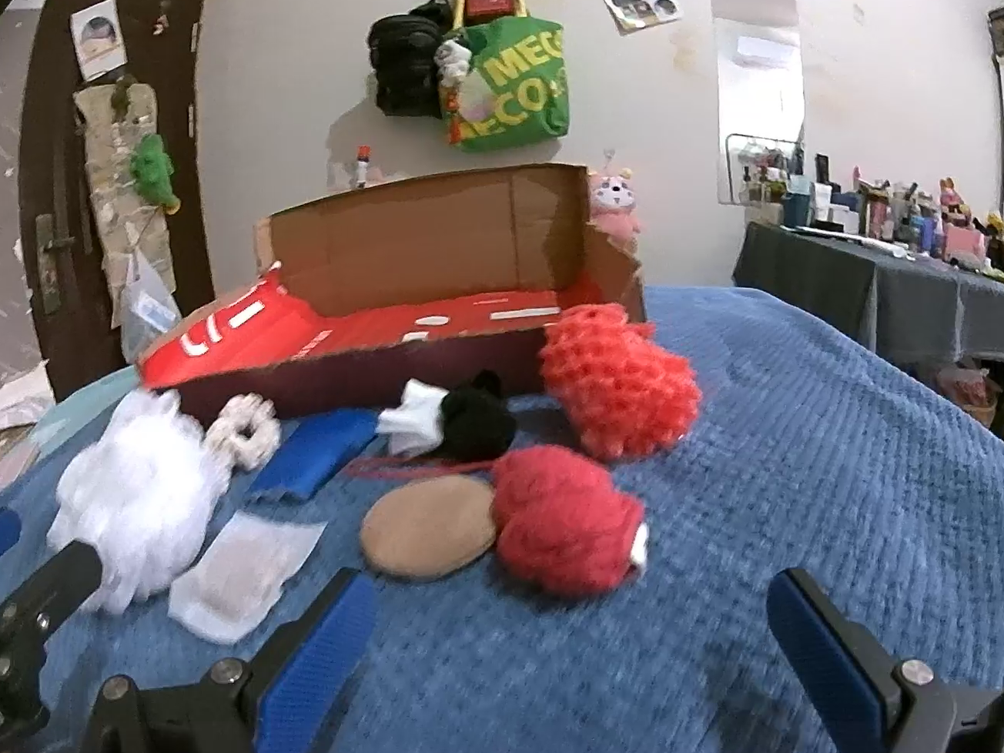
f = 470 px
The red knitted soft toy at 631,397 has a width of fifty millimetres.
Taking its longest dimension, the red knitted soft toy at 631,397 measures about seventy-six millimetres.
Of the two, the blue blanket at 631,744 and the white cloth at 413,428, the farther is the white cloth.
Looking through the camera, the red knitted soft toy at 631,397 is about one hundred eighty-nine millimetres away.
